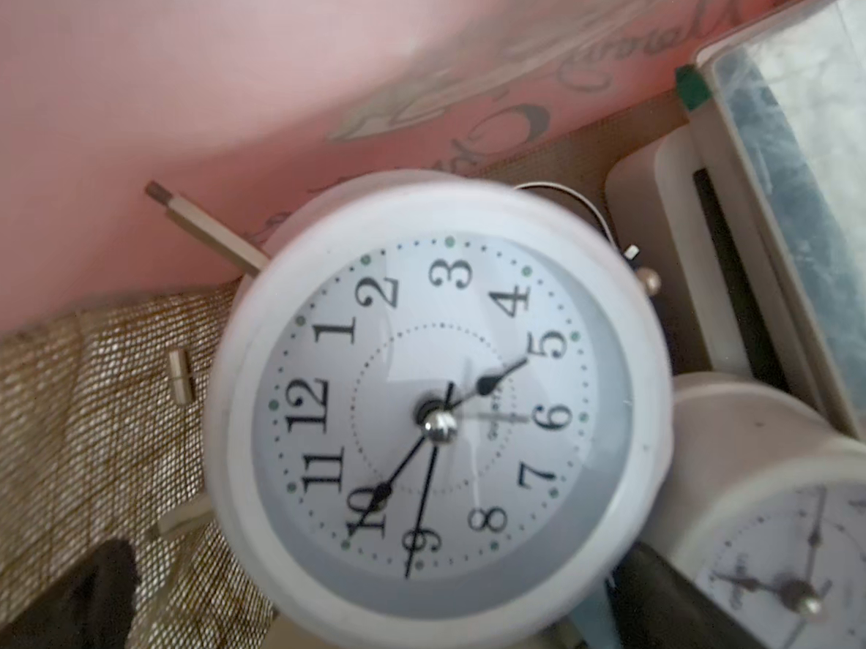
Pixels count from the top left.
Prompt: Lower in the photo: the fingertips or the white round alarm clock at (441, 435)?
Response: The fingertips.

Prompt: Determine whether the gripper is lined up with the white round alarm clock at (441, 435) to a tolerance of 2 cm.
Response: No.

